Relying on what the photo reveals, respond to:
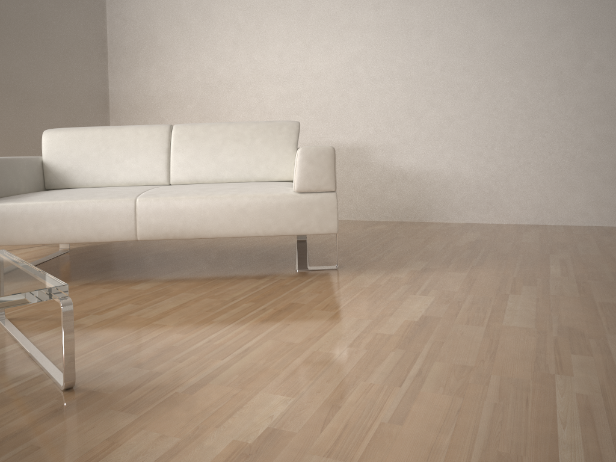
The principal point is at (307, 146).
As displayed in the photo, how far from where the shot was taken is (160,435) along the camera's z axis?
105 centimetres

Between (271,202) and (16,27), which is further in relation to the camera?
(16,27)

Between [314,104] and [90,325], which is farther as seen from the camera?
[314,104]

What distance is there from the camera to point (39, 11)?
4495mm

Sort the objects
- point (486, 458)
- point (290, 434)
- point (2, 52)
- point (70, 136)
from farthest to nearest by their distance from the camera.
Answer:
point (2, 52) > point (70, 136) > point (290, 434) > point (486, 458)

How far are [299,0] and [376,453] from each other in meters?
3.81

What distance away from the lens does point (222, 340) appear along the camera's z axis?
1577mm

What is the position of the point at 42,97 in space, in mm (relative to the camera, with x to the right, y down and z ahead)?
(-2264, -423, 4491)

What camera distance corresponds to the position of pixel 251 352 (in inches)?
58.1

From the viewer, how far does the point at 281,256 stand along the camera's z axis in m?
2.81

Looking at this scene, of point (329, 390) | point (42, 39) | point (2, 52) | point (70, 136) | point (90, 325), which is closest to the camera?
point (329, 390)

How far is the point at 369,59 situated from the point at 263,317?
2.70m

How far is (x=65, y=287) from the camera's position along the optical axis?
1291 millimetres

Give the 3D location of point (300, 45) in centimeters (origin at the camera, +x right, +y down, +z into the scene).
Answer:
(-6, -83, 433)

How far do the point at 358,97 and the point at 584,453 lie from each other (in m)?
3.33

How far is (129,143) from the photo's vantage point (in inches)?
116

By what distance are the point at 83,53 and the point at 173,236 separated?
10.7ft

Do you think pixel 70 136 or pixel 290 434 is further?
pixel 70 136

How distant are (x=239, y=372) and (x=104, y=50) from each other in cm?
448

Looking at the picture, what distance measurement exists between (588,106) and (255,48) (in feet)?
8.46

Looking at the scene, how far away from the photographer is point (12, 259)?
5.40 feet

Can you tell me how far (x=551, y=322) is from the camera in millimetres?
1633

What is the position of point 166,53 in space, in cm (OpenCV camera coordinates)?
(-131, -86, 489)
